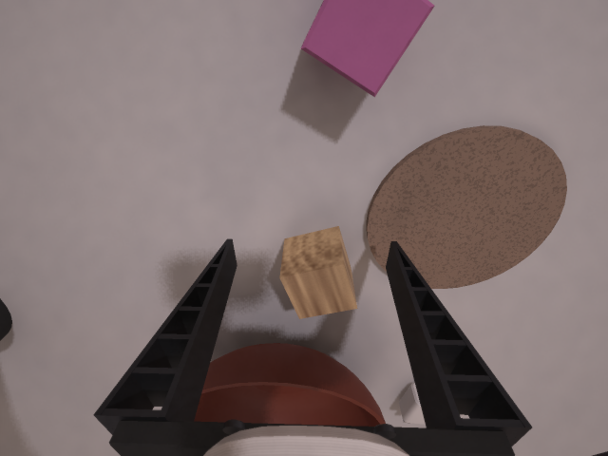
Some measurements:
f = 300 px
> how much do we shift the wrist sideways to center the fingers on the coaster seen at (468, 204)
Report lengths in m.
Right by 0.08 m
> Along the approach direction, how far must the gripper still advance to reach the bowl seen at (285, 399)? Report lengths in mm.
9 mm
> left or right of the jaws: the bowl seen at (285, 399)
Left
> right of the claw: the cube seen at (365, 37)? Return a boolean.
True
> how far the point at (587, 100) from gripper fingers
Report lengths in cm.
13 cm
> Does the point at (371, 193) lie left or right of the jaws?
Right
